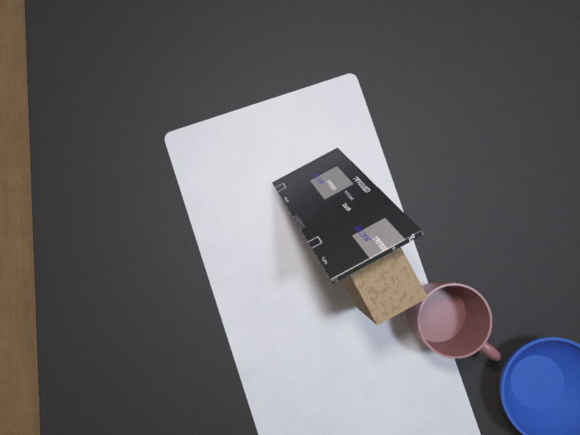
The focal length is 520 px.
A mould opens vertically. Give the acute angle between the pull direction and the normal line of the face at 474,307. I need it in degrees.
87 degrees
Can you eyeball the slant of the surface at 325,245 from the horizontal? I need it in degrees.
54 degrees
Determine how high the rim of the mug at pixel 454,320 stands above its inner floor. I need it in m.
0.064 metres
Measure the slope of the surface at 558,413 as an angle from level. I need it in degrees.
49 degrees
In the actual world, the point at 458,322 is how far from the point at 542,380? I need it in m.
0.112 metres
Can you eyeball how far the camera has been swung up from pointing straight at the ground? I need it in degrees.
4 degrees
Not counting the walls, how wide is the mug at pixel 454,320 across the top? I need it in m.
0.070 metres
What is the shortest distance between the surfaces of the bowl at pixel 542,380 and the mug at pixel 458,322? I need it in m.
0.011 metres
